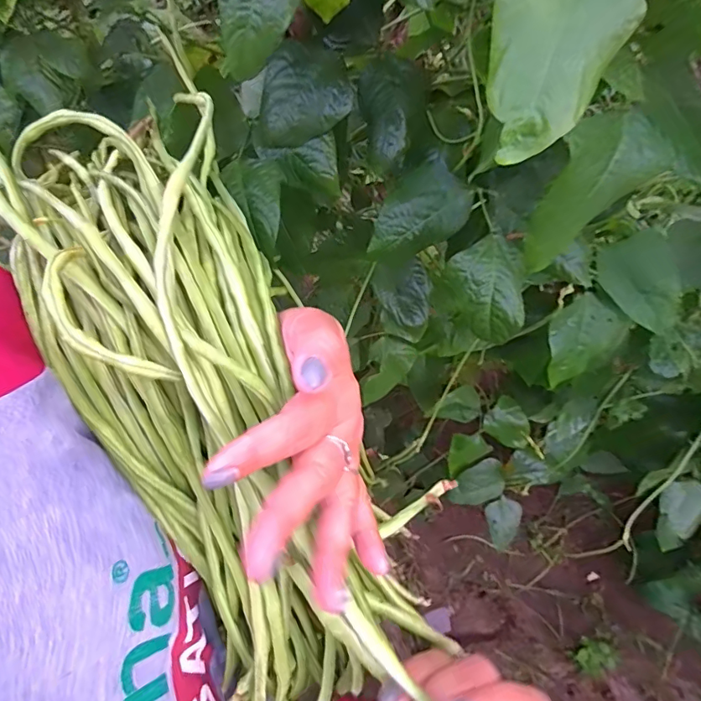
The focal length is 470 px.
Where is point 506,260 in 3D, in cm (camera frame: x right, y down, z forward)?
(12.6, -7.5, 40.2)

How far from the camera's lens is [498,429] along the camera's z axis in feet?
2.680

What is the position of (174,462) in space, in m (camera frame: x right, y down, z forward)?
(-0.102, 0.065, 0.267)

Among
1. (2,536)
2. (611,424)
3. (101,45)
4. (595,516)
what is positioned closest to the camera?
(2,536)

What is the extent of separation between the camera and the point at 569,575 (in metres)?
1.229

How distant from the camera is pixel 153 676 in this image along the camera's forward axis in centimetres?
24.9

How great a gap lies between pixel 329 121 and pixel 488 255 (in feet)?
0.570

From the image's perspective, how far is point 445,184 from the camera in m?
0.425

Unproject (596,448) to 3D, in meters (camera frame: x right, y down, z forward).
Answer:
(0.412, 0.164, 0.846)

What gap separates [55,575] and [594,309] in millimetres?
503

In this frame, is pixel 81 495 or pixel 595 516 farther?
pixel 595 516

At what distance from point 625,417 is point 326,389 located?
543 mm

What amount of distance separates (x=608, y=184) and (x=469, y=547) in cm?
111.1

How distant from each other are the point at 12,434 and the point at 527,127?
0.288 m

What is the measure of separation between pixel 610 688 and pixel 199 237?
4.765ft

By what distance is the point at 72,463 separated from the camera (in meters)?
0.235

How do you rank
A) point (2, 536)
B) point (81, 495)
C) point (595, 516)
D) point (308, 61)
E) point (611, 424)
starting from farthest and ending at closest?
1. point (595, 516)
2. point (611, 424)
3. point (308, 61)
4. point (81, 495)
5. point (2, 536)

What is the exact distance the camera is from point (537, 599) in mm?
1196

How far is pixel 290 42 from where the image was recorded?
14.77 inches

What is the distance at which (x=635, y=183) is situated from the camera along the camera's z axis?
31.6 cm

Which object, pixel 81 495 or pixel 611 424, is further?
pixel 611 424

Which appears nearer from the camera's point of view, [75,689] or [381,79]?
[75,689]

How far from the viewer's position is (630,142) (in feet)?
1.012
